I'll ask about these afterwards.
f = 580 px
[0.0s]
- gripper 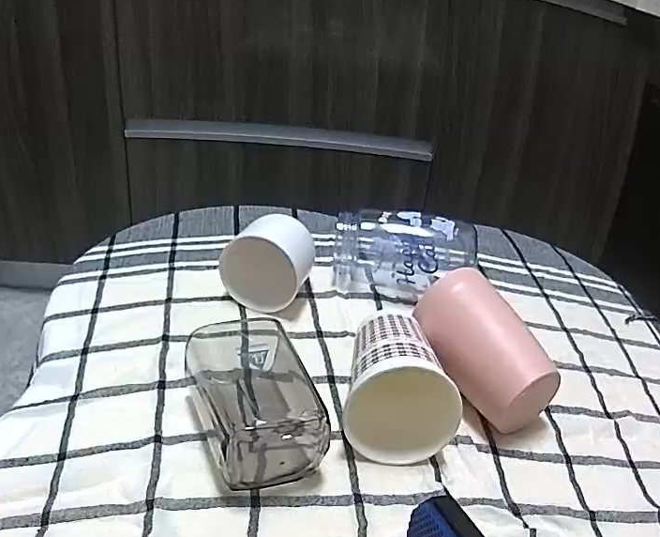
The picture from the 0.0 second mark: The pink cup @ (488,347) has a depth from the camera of 38 cm.
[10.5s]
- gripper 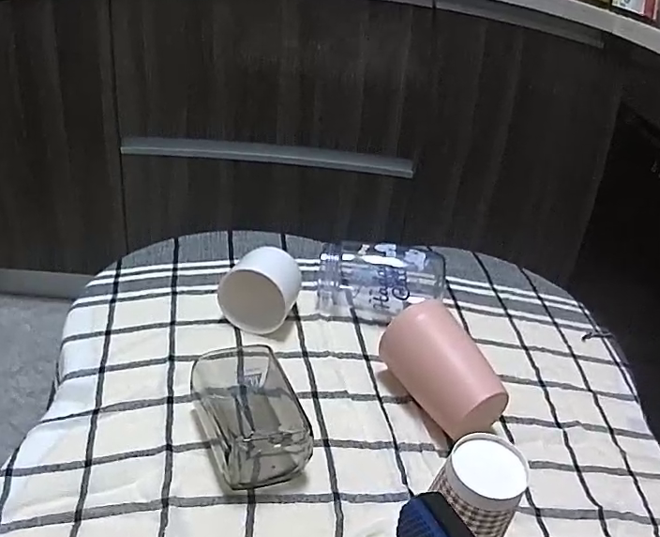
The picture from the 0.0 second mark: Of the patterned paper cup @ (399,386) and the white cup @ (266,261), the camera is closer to the patterned paper cup.
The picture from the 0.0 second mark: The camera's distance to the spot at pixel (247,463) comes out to 30 cm.
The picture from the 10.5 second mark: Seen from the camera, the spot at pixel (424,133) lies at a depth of 112 cm.
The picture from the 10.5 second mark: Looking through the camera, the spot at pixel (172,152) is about 112 cm away.
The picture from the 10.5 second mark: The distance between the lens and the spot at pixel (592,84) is 105 cm.
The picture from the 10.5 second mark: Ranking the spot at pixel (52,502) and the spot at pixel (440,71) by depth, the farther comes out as the spot at pixel (440,71).
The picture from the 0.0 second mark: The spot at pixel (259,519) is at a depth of 30 cm.
